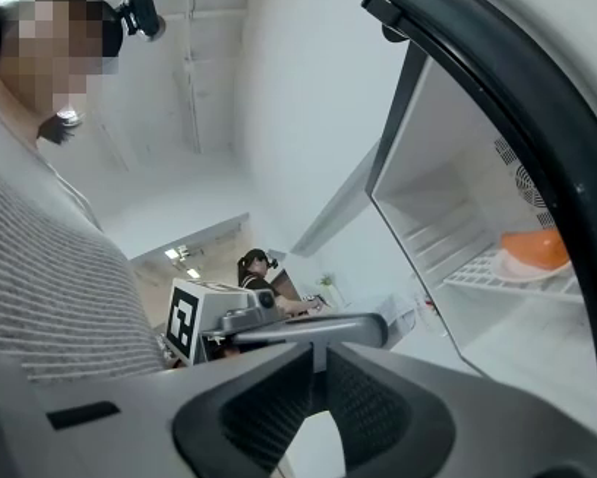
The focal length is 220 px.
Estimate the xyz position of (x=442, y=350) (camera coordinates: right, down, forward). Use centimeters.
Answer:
(39.5, 31.1, 50.5)

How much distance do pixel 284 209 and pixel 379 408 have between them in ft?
6.574

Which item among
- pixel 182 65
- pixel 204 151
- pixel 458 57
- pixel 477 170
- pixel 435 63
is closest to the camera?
pixel 458 57

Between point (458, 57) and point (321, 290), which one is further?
point (321, 290)

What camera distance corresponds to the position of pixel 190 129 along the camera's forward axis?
88.53 inches

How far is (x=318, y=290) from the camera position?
2219mm

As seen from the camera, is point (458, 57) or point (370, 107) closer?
point (458, 57)

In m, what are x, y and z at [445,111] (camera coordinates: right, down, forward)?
(0.160, -0.141, 0.194)

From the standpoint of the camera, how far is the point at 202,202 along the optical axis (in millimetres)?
2382

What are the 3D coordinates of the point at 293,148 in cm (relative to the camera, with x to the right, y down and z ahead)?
(-4.0, -64.3, 150.5)

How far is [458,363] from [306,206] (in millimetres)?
1407

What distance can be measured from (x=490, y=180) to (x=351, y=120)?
782 mm

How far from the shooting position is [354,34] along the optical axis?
716mm

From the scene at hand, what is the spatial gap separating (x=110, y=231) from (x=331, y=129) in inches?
94.24

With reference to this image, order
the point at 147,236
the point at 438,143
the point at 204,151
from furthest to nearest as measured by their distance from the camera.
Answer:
1. the point at 204,151
2. the point at 147,236
3. the point at 438,143

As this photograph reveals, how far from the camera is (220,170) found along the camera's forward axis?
8.371 ft

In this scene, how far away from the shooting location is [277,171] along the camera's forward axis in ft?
6.127

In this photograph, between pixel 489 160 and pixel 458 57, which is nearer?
pixel 458 57

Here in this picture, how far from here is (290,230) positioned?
210.9 cm

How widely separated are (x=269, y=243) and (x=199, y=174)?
1186mm

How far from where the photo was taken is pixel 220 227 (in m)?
2.463

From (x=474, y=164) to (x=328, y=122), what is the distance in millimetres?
905

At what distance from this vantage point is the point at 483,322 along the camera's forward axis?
1.193 feet
